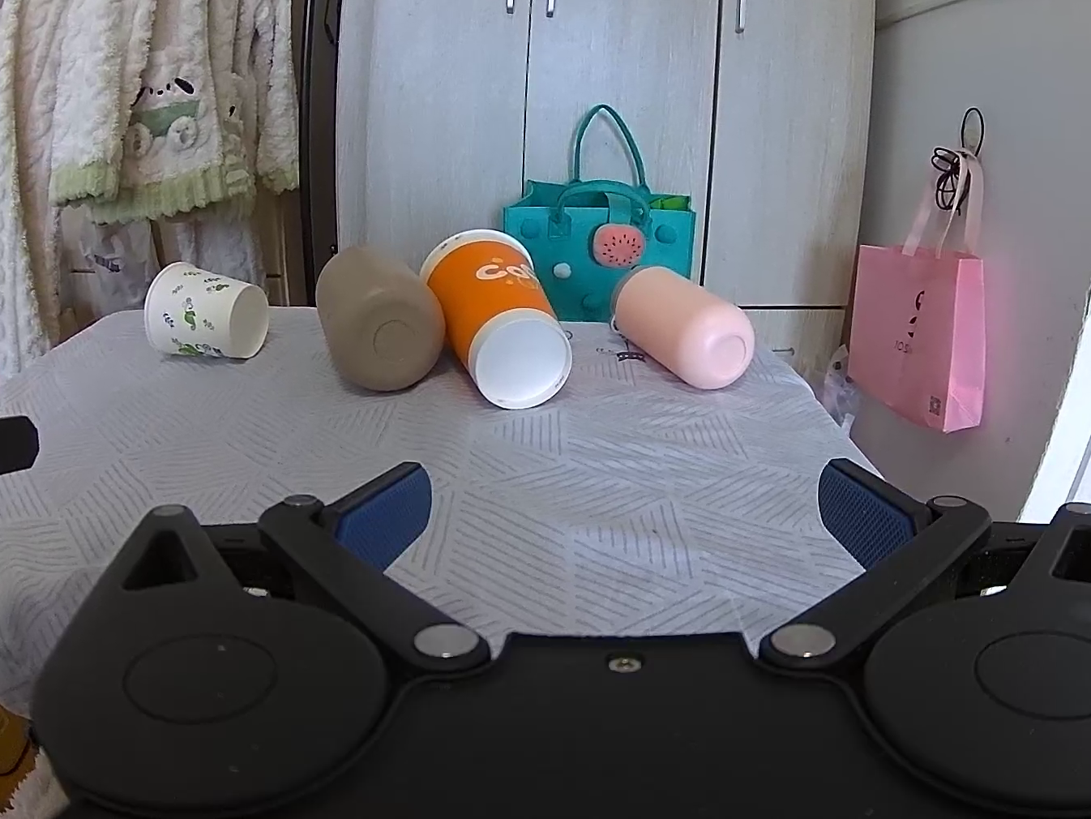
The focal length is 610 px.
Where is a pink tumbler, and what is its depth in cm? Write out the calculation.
Location: (680, 323)
Edge pixels: (657, 361), (708, 291)
Size in pixels = sqrt((708 - 657)**2 + (361 - 291)**2) = 87 px
Physical size ~ 5.8 cm
Depth = focal length * physical size / size in pixels = 610 * 5.8 / 87 = 40.7 cm
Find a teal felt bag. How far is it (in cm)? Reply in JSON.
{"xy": [590, 231], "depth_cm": 91.3}
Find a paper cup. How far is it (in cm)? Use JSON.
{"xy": [198, 311], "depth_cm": 34.0}
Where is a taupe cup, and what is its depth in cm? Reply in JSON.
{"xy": [382, 323], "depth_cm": 33.4}
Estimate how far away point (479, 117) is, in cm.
102.2
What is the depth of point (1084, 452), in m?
0.660
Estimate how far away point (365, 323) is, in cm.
32.9
